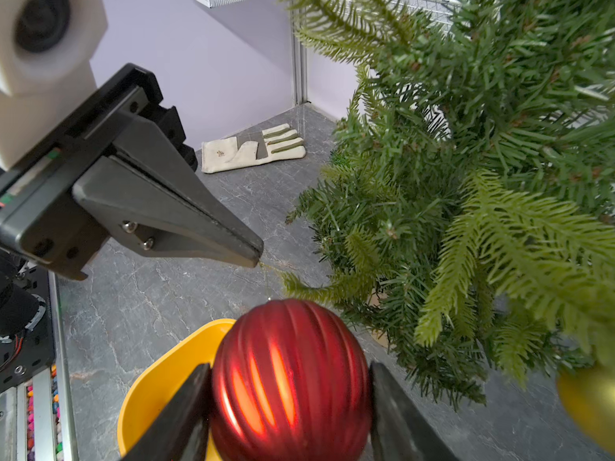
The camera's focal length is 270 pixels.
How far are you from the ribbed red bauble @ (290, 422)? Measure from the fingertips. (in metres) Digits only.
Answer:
0.026
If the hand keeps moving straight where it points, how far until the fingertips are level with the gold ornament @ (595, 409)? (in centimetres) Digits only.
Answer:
2.8
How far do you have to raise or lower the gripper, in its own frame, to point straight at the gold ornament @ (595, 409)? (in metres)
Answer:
0.058 down
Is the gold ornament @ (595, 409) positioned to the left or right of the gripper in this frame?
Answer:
right
